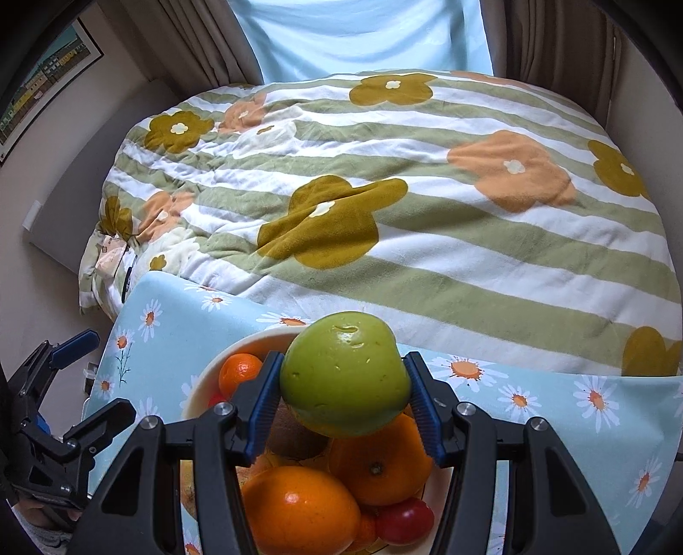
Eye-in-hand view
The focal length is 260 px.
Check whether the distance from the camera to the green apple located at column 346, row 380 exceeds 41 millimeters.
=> yes
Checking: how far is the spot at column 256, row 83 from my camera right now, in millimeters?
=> 1010 millimeters
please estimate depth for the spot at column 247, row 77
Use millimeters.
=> 957 millimeters
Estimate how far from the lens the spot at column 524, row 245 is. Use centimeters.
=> 35.4 centimeters
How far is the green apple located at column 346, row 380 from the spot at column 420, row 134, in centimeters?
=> 60.4 centimeters
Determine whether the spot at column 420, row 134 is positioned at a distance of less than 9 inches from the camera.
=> no
